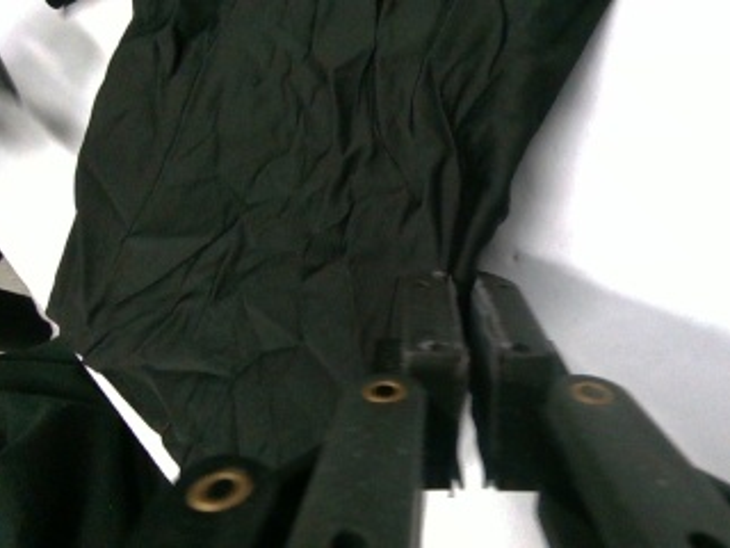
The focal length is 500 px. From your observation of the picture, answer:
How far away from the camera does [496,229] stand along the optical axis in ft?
0.334

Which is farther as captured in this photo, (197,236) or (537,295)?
(197,236)

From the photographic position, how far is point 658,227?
0.335 feet

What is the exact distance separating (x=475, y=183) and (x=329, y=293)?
0.049 m

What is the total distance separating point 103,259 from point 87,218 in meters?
0.021

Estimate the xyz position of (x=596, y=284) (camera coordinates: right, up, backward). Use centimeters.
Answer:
(5.3, -0.2, -10.8)

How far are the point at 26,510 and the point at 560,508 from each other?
0.293 metres

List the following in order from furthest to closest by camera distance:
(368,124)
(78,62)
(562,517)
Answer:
(78,62) → (368,124) → (562,517)

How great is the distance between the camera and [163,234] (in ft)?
0.581

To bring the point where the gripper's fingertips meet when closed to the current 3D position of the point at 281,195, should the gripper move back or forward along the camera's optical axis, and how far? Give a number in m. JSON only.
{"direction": "forward", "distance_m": 0.039}

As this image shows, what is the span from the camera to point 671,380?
9.8 cm

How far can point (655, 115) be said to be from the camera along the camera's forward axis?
0.105 meters

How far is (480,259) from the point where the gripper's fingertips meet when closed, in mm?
13

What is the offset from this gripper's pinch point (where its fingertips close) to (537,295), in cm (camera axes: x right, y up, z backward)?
(2.1, 0.2, 0.1)

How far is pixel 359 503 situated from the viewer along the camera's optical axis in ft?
0.166

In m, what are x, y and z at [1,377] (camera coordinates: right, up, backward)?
(-0.231, -0.066, -0.335)

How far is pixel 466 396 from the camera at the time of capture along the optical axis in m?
0.074

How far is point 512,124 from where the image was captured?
9.9cm

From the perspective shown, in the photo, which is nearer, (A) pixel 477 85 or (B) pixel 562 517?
(B) pixel 562 517

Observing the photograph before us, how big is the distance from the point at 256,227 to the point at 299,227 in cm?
1.9

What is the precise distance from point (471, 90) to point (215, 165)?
97mm

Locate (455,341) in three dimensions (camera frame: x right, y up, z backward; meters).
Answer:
(0.014, -0.010, -0.076)

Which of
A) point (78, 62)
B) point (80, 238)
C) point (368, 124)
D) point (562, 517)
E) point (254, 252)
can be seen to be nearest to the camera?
point (562, 517)

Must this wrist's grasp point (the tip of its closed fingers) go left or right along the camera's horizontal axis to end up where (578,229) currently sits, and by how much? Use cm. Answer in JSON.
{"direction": "right", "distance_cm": 3.1}

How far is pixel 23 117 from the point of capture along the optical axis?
0.264 meters

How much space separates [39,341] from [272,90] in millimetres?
529
